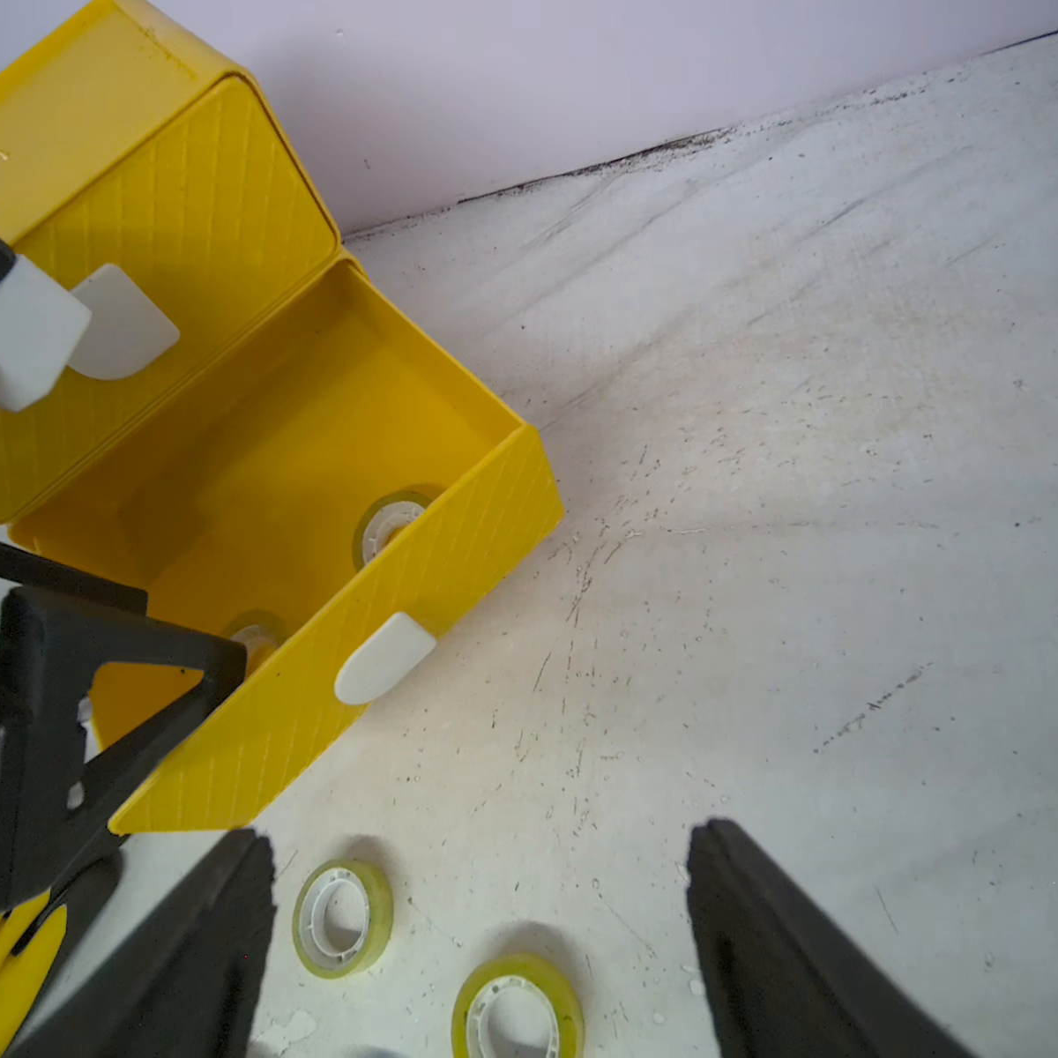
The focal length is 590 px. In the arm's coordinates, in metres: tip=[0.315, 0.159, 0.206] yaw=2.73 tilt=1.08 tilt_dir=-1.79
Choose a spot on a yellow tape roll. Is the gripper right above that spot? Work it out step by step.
Yellow tape roll: pixel (334, 957)
Where the gripper would land: (636, 907)
Gap right in the picture ≈ -0.132 m
Gap up in the picture ≈ -0.017 m
Picture right, in the arm's axes = (cos(yaw), sin(yaw)) = (cos(2.73), sin(2.73)) = (-0.916, 0.400)
Picture up, in the arm's axes = (-sin(yaw), cos(yaw)) = (-0.400, -0.916)
Move = gap right * picture right + gap up * picture up = -0.132 * (-0.916, 0.400) + (-0.017) * (-0.400, -0.916) = (0.128, -0.037) m
Target = tip + move = (0.315, 0.159) + (0.128, -0.037) = (0.443, 0.122) m
Distance to move = sqrt(0.128^2 + (-0.037)^2) = 0.133 m
Lined up (within 0.02 m)? 0.133 >= 0.02, so no
